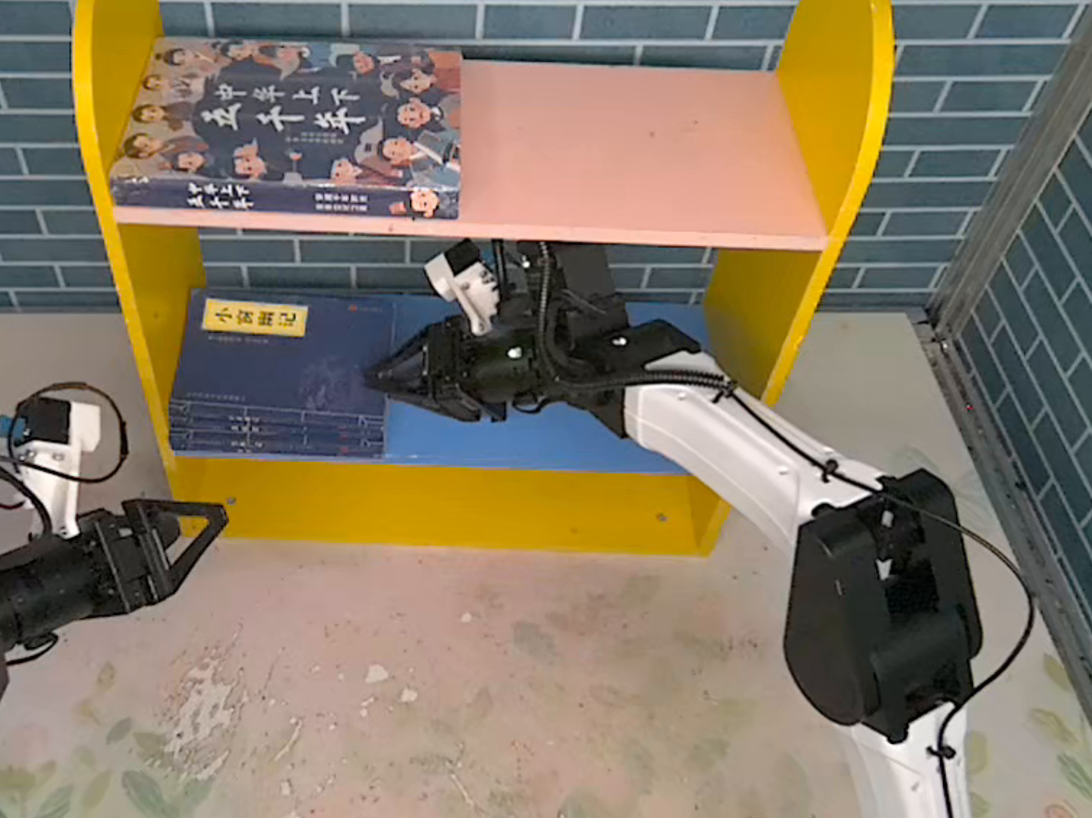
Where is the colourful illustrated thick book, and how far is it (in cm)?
(246, 126), 75.7 cm
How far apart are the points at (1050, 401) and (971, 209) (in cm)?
23.5
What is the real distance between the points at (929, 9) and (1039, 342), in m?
0.372
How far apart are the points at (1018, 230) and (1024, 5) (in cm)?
26.3
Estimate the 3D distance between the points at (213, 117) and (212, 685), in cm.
49.4
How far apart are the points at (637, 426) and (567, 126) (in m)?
0.242
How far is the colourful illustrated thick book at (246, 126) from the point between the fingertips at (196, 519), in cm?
28.1
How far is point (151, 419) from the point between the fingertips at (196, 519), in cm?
18.1
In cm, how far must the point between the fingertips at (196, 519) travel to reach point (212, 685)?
25.6
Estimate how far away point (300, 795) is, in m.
0.885
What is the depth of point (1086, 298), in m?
1.039
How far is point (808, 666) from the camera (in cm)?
61.6
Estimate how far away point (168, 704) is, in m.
0.940
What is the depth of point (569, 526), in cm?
104.8
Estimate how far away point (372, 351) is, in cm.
95.8
